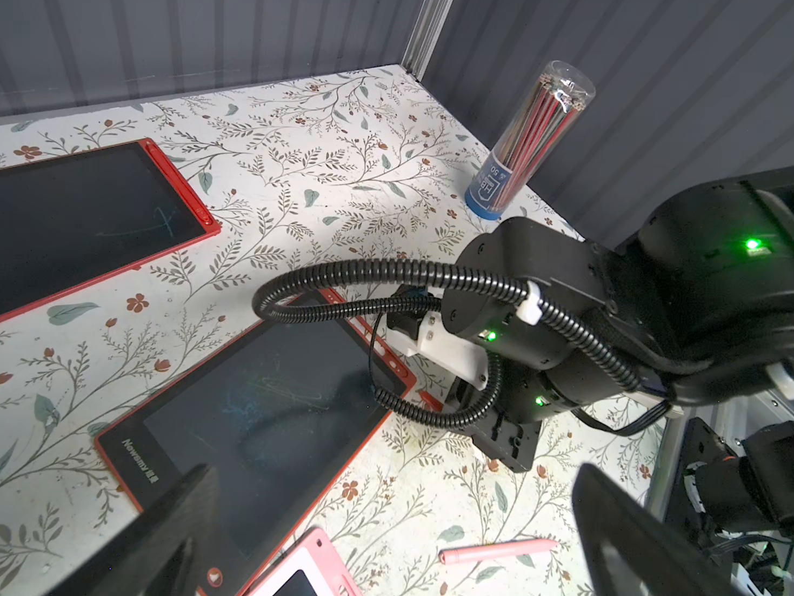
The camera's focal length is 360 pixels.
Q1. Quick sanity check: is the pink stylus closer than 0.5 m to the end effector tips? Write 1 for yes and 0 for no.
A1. 1

